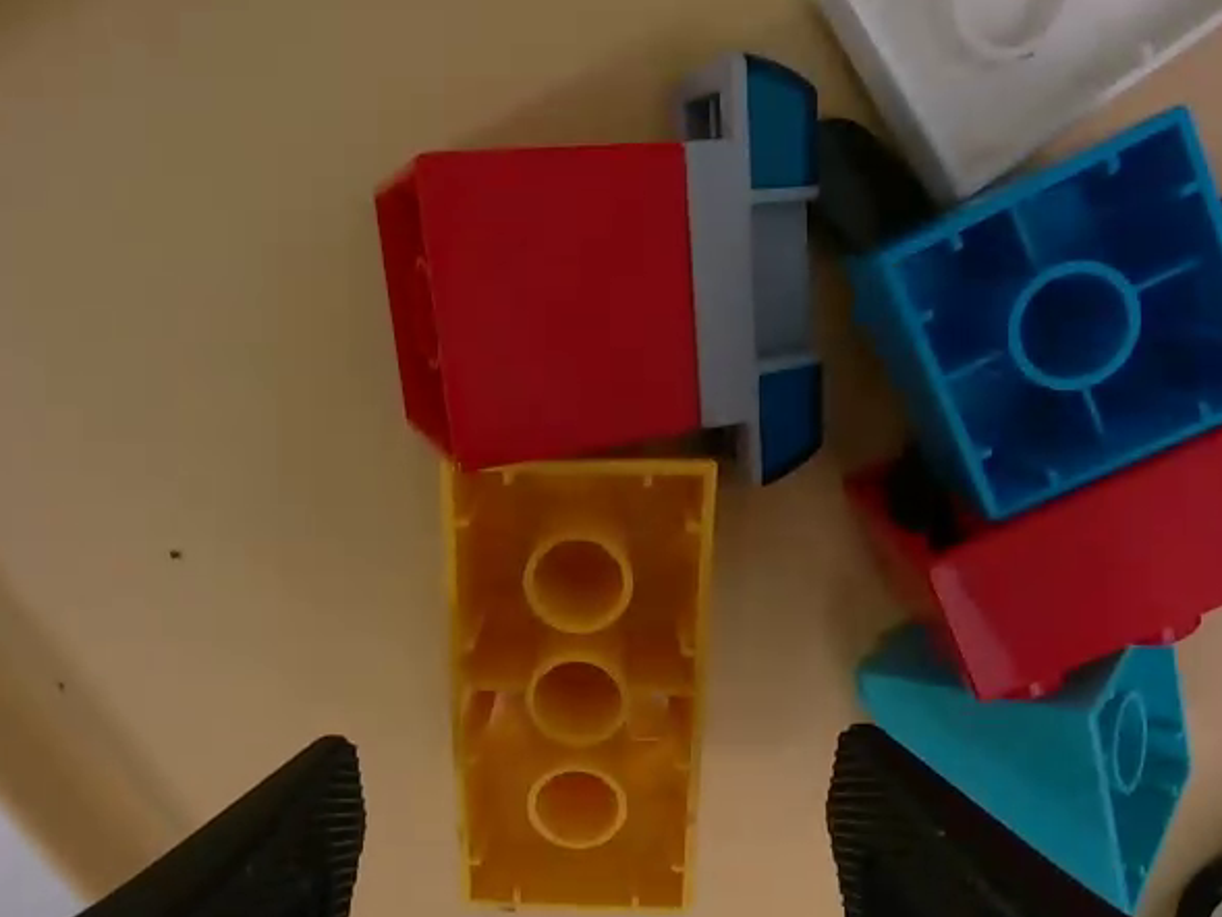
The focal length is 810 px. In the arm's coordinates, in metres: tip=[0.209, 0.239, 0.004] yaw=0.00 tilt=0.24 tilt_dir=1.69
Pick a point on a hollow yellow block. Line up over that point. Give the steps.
Hollow yellow block: pixel (577, 859)
Spot straight below the gripper: (601, 714)
Error right in the picture ≈ -0.004 m
Error up in the picture ≈ -0.025 m
Picture right, in the arm's axes = (cos(yaw), sin(yaw)) = (cos(0.00), sin(0.00)) = (1.000, 0.000)
Picture up, in the arm's axes = (-sin(yaw), cos(yaw)) = (0.000, 1.000)
Move = error right * picture right + error up * picture up = -0.004 * (1.000, 0.000) + (-0.025) * (0.000, 1.000) = (-0.004, -0.025) m
New position = tip + move = (0.209, 0.239) + (-0.004, -0.025) = (0.205, 0.214) m
Length of the move = sqrt((-0.004)^2 + (-0.025)^2) = 0.025 m
Lined up already (within 0.02 m)? 0.025 >= 0.02, so no
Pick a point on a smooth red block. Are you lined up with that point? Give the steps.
Smooth red block: pixel (561, 299)
Spot straight below the gripper: (601, 714)
Error right in the picture ≈ -0.004 m
Error up in the picture ≈ 0.055 m
Picture right, in the arm's axes = (cos(yaw), sin(yaw)) = (cos(0.00), sin(0.00)) = (1.000, 0.000)
Picture up, in the arm's axes = (-sin(yaw), cos(yaw)) = (0.000, 1.000)
Move = error right * picture right + error up * picture up = -0.004 * (1.000, 0.000) + 0.055 * (0.000, 1.000) = (-0.004, 0.055) m
New position = tip + move = (0.209, 0.239) + (-0.004, 0.055) = (0.205, 0.294) m
Length of the move = sqrt((-0.004)^2 + 0.055^2) = 0.055 m
Lined up (within 0.02 m)? 0.055 >= 0.02, so no
